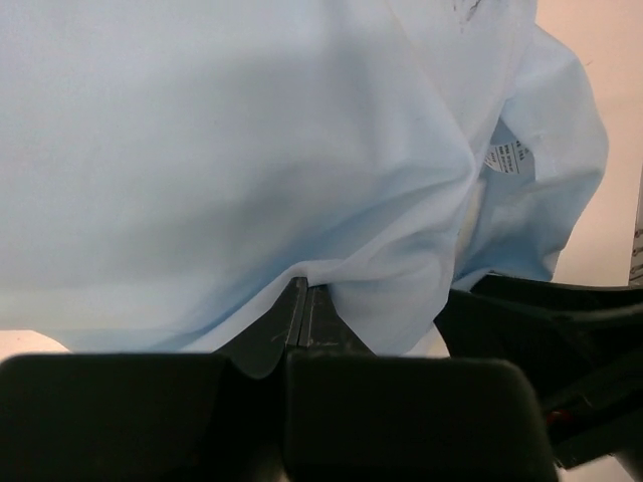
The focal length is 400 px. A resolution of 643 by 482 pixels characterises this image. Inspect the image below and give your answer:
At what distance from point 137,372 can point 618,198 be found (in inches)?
25.40

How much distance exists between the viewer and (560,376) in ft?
0.53

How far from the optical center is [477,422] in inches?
1.14

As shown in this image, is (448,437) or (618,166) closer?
(448,437)

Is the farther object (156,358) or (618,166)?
(618,166)

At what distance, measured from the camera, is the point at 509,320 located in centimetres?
18.2

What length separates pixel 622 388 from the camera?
0.473 ft

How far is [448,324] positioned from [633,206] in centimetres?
49.5

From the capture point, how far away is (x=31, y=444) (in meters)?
0.03

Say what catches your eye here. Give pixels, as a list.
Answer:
- pillowcase (251, 151)
- white care label (507, 156)

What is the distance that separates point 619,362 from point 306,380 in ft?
0.53

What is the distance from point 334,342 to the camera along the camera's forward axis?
0.08m

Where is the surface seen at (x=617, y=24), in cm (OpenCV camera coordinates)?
(34.1, -25.3, 44.1)

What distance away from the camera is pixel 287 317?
10.1cm

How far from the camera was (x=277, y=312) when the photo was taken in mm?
105

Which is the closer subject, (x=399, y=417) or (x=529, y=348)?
(x=399, y=417)

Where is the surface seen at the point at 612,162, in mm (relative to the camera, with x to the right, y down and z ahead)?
(376, -106, 494)

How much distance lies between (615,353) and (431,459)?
16.5 cm
